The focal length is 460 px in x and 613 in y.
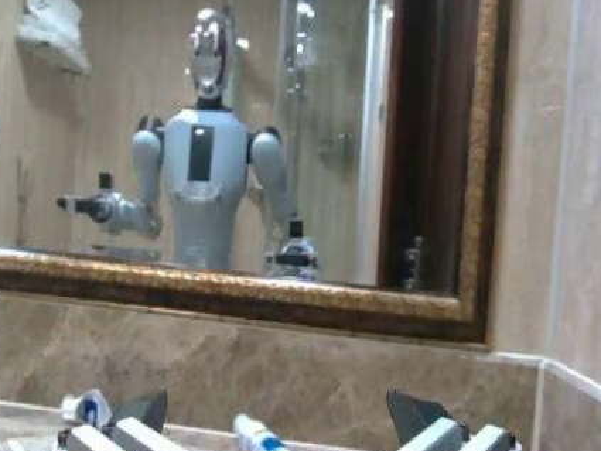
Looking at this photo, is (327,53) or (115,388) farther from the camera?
(327,53)

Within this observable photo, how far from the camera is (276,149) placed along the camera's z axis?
1.44 meters

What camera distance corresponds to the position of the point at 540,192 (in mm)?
669

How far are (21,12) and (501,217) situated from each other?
226.1cm

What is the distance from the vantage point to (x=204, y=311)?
65.9cm

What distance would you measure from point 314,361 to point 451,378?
19.2 centimetres

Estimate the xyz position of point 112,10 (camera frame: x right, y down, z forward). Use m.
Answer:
(-1.089, -0.928, 2.586)

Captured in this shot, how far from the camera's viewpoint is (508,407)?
0.66 meters

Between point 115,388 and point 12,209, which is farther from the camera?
point 12,209

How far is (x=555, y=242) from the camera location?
25.72 inches

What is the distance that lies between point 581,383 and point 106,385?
62.4 cm

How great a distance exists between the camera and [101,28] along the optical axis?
2.57 metres

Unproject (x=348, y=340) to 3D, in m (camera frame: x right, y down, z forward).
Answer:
(0.065, 0.123, 0.658)

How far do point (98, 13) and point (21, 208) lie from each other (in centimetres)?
102.0

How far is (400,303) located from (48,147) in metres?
2.09

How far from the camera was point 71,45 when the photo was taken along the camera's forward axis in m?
2.23

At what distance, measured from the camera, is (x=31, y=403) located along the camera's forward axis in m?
0.66

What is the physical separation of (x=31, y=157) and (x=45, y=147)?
0.266 feet

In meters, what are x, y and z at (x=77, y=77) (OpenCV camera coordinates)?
(-1.148, -0.570, 2.267)

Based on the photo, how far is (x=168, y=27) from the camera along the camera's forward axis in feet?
8.48
